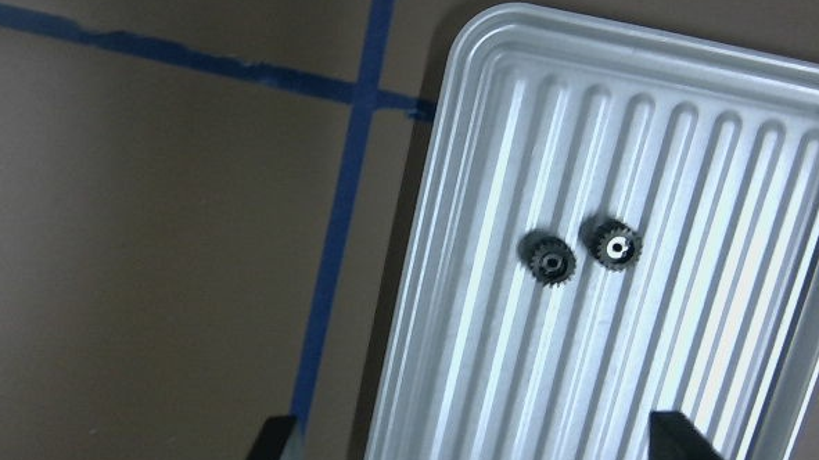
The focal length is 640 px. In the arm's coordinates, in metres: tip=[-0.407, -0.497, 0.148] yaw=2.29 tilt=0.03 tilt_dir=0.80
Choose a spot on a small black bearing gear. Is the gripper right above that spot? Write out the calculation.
Small black bearing gear: pixel (617, 247)
Spot straight below the gripper: (451, 286)
Error right in the image ≈ 0.077 m
Error up in the image ≈ 0.019 m
Image right, in the arm's axes = (cos(yaw), sin(yaw)) = (cos(2.29), sin(2.29)) = (-0.659, 0.752)
Image up, in the arm's axes = (-sin(yaw), cos(yaw)) = (-0.752, -0.659)
Move = error right × image right + error up × image up = 0.077 × (-0.659, 0.752) + 0.019 × (-0.752, -0.659) = (-0.065, 0.045) m
Target = tip + move = (-0.407, -0.497) + (-0.065, 0.045) = (-0.472, -0.452) m
Distance to move = √((-0.065)² + 0.045²) = 0.079 m
Lined up (within 0.02 m)? 0.079 ≥ 0.02, so no
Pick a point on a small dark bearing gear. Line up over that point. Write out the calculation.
Small dark bearing gear: pixel (549, 258)
Spot straight below the gripper: (451, 286)
Error right in the image ≈ 0.045 m
Error up in the image ≈ 0.015 m
Image right, in the arm's axes = (cos(yaw), sin(yaw)) = (cos(2.29), sin(2.29)) = (-0.659, 0.752)
Image up, in the arm's axes = (-sin(yaw), cos(yaw)) = (-0.752, -0.659)
Move = error right × image right + error up × image up = 0.045 × (-0.659, 0.752) + 0.015 × (-0.752, -0.659) = (-0.041, 0.024) m
Target = tip + move = (-0.407, -0.497) + (-0.041, 0.024) = (-0.448, -0.473) m
Distance to move = √((-0.041)² + 0.024²) = 0.048 m
Lined up to begin with (within 0.02 m)? 0.048 ≥ 0.02, so no
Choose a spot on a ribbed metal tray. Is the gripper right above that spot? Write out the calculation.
Ribbed metal tray: pixel (521, 385)
Spot straight below the gripper: (451, 286)
Error right in the image ≈ 0.034 m
Error up in the image ≈ -0.051 m
Image right, in the arm's axes = (cos(yaw), sin(yaw)) = (cos(2.29), sin(2.29)) = (-0.659, 0.752)
Image up, in the arm's axes = (-sin(yaw), cos(yaw)) = (-0.752, -0.659)
Move = error right × image right + error up × image up = 0.034 × (-0.659, 0.752) + (-0.051) × (-0.752, -0.659) = (0.016, 0.059) m
Target = tip + move = (-0.407, -0.497) + (0.016, 0.059) = (-0.391, -0.438) m
Distance to move = √(0.016² + 0.059²) = 0.061 m
Lined up (within 0.02 m)? 0.061 ≥ 0.02, so no
